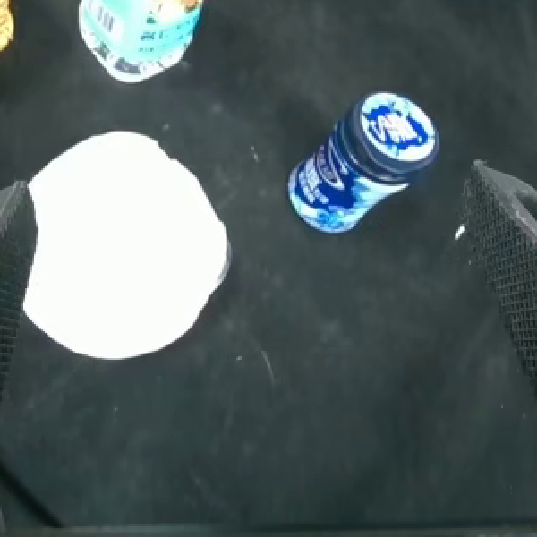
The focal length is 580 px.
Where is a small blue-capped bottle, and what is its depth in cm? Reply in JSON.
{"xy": [366, 165], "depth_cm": 28.2}
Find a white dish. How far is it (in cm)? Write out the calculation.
Pixel: (126, 246)
Edges: (122, 358), (133, 132)
Apparent size = √((133 − 122)² + (358 − 132)²) = 226 px
Real size ≈ 10.9 cm
Depth = focal length × real size ÷ apparent size = 580 × 10.9 ÷ 226 = 28.0 cm
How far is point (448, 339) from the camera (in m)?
0.334
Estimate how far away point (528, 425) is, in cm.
32.5
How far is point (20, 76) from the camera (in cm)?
32.0
